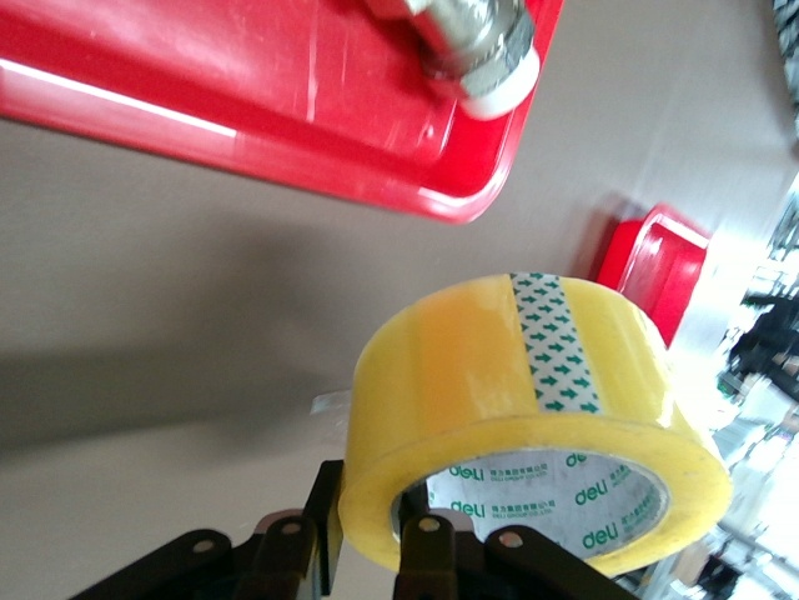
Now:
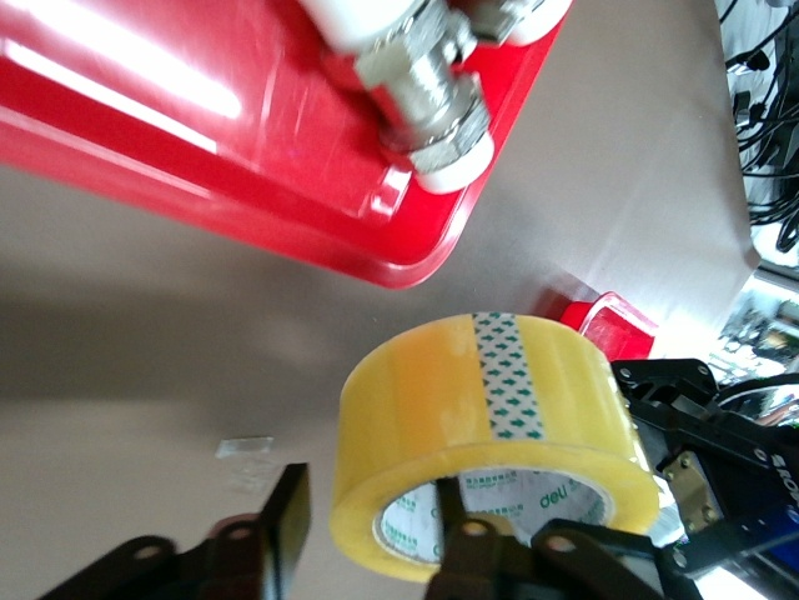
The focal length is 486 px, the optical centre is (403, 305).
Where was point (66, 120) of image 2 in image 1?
[146, 90]
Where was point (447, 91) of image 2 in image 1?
[490, 5]
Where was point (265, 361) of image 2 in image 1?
[343, 314]
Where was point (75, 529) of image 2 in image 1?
[202, 491]
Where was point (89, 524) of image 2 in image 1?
[212, 485]
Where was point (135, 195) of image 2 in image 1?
[217, 155]
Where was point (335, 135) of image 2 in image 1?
[379, 75]
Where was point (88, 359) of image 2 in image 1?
[189, 329]
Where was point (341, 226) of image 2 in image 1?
[399, 167]
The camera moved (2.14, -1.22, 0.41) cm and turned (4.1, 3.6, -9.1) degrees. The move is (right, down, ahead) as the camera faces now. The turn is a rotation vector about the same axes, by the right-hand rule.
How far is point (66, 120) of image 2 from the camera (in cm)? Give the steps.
Match in image 1: (146, 90)
Lens distortion: small
Without the rotation = (146, 90) rotated by (-4.1, -3.6, 9.1) degrees = (150, 84)
Shift in x = 150 - 66 = 84 px
Pixels from centre = 150 - 403 = -253 px
Depth = (focal length · move right - pixels from centre · move ahead) / shift = (486 · 2.14 - (-253) · 0.41) / 84 = (1040.04 - (-103.73)) / 84 = 1143.77 / 84 = 13.6 cm
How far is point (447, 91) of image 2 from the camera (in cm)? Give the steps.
Match in image 1: (490, 5)
Lens distortion: small
Without the rotation = (490, 5) rotated by (-4.1, -3.6, 9.1) degrees = (497, 68)
Shift in x = 497 - 447 = 50 px
Pixels from centre = 497 - 403 = 94 px
Depth = (focal length · move right - pixels from centre · move ahead) / shift = (486 · 2.14 - 94 · 0.41) / 50 = (1040.04 - 38.54) / 50 = 1001.5 / 50 = 20.0 cm
